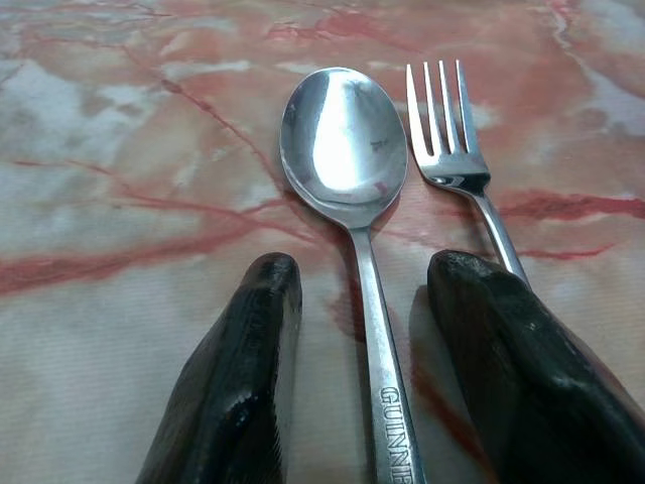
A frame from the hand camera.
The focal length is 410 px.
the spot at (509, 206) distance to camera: 12.5 centimeters
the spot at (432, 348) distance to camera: 9.7 centimeters
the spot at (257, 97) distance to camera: 15.7 centimeters
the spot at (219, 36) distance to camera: 18.7 centimeters
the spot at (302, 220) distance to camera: 12.1 centimeters
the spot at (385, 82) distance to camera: 16.2 centimeters
